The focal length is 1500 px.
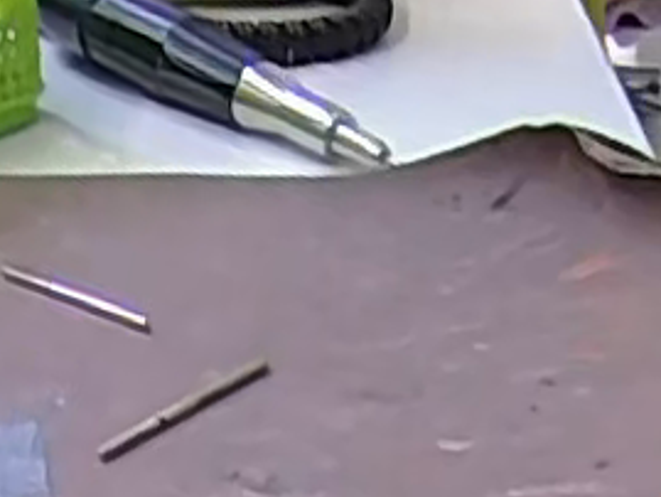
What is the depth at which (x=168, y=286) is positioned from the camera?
0.327 meters

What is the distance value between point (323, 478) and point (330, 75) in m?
0.256

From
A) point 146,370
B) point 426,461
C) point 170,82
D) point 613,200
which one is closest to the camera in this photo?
point 426,461

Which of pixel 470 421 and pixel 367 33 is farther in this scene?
pixel 367 33

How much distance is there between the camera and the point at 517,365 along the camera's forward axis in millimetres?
296

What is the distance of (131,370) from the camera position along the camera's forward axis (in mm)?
299

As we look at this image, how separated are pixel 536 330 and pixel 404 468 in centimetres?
6.3

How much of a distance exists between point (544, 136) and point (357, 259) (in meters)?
0.054

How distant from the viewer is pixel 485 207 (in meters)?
0.362

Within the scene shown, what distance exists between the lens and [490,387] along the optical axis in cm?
28.8

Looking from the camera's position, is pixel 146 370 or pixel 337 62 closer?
pixel 146 370

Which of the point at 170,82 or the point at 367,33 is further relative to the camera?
the point at 367,33

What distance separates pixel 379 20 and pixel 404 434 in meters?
0.256

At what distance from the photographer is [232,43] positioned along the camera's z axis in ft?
1.449

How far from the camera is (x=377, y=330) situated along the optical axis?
309 millimetres

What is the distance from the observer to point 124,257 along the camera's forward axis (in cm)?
33.7

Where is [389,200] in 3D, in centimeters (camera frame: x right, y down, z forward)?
(1.4, -1.2, 36.6)

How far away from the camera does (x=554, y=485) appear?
257 mm

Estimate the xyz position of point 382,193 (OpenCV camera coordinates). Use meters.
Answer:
(0.013, -0.013, 0.369)

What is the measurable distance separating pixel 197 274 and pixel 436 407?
7.6 cm

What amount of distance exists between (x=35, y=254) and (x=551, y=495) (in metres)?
0.145

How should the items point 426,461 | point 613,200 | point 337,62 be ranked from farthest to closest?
1. point 337,62
2. point 613,200
3. point 426,461

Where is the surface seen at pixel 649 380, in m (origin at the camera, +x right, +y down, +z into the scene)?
(0.061, 0.025, 0.290)
